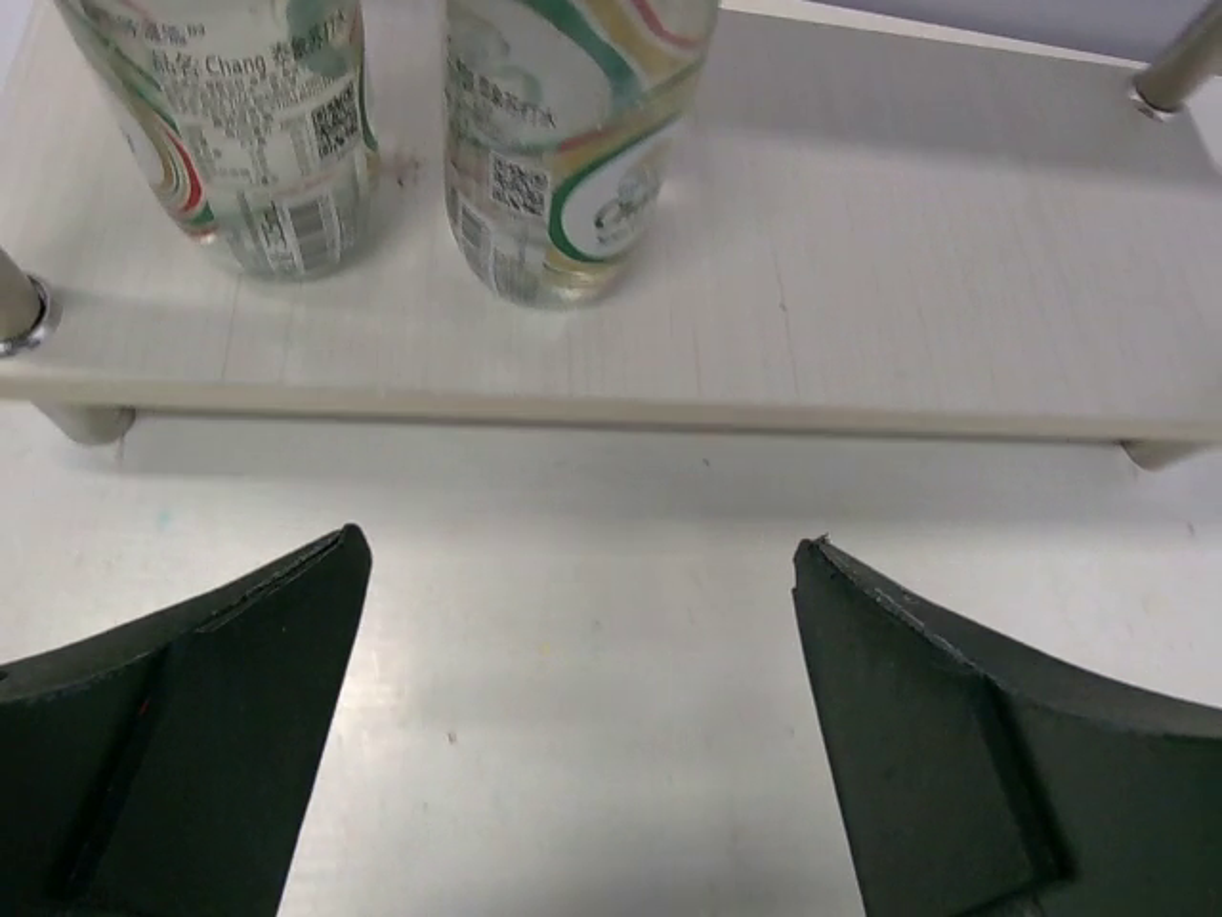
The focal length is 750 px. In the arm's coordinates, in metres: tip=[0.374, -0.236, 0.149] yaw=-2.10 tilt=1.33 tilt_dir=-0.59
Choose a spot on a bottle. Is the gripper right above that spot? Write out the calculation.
Bottle: at (566, 90)
Where the gripper would land: (512, 667)
Gap right in the image ~ -0.011 m, ignoring height (the point only appears right of the landing spot because of the viewpoint)
Gap up in the image ~ 0.098 m
Image right, in the arm's axes = (cos(yaw), sin(yaw)) = (cos(-2.10), sin(-2.10)) = (-0.505, -0.863)
Image up, in the arm's axes = (-sin(yaw), cos(yaw)) = (0.863, -0.505)
Move = gap right * image right + gap up * image up = -0.011 * (-0.505, -0.863) + 0.098 * (0.863, -0.505) = (0.090, -0.040) m
Target = tip + move = (0.374, -0.236) + (0.090, -0.040) = (0.464, -0.276) m
Length of the move = sqrt(0.090**2 + (-0.040)**2) = 0.098 m
Lined up (within 0.02 m)? 0.098 >= 0.02, so no
